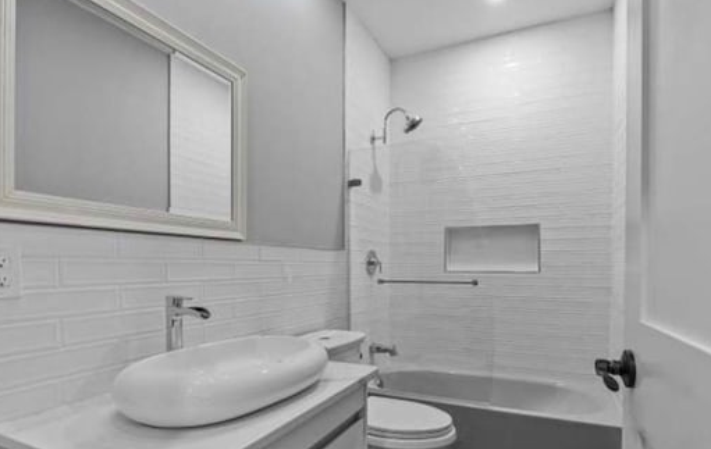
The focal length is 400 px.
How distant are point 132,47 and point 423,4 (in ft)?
6.23

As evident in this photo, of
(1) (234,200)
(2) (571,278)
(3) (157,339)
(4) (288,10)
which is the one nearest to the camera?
(3) (157,339)

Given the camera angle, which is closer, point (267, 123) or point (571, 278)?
point (267, 123)

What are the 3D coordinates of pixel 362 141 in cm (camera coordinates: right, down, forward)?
(5, -57, 279)

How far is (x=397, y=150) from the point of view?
2.63 metres

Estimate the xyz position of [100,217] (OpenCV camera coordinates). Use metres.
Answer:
(-0.70, -0.02, 1.14)

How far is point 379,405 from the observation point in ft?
6.30

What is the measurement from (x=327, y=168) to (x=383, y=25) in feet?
3.92

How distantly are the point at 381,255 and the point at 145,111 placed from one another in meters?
1.72

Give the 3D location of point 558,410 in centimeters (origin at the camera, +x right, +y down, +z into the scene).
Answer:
(127, 116, 241)

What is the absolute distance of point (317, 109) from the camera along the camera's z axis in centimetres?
228

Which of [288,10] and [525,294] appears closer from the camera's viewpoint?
[288,10]

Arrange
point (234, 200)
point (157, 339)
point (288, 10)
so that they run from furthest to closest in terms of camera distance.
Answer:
1. point (288, 10)
2. point (234, 200)
3. point (157, 339)

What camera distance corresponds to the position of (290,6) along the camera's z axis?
2.07 meters

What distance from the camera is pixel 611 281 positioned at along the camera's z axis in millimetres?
2446

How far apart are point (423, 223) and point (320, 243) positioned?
0.81m

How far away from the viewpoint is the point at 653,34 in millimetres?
687

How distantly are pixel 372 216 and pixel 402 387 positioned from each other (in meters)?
1.14

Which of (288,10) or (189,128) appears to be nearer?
(189,128)

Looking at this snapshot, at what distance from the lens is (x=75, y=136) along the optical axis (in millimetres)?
1134

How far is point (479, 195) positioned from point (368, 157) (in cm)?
86

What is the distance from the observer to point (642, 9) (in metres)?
0.73

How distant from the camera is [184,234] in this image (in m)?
1.39
